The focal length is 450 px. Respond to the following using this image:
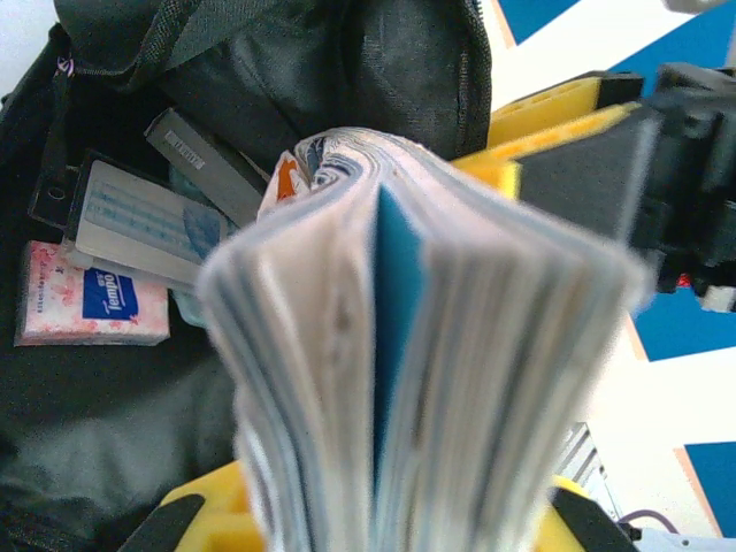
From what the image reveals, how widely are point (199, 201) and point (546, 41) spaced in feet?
2.028

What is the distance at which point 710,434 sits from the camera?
24.62 inches

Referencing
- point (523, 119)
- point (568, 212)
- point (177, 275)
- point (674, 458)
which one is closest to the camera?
point (568, 212)

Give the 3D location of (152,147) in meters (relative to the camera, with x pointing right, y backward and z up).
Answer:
(-0.152, -0.316, 0.090)

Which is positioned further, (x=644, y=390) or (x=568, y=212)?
(x=644, y=390)

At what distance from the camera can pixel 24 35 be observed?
0.326m

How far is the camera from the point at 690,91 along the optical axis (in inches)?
5.09

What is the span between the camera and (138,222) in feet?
0.905

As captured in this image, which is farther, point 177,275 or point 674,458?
point 674,458

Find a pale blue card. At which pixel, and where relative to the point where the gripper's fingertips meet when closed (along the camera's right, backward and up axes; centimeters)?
(138, 219), offset (-14.4, -18.4, 7.0)

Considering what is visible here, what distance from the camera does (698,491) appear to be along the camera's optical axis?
64.6 centimetres

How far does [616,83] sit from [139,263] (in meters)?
0.253

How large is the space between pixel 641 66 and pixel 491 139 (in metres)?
0.585

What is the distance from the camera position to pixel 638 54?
616 mm

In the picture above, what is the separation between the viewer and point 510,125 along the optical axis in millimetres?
184

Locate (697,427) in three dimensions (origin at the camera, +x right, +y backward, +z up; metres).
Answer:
(0.465, -0.633, -0.215)

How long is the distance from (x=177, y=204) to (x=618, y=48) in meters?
0.640

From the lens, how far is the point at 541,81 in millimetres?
703

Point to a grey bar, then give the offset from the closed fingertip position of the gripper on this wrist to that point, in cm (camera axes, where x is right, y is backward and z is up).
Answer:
(201,161), offset (-11.5, -21.3, 11.2)

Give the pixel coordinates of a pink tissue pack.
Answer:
[92,308]
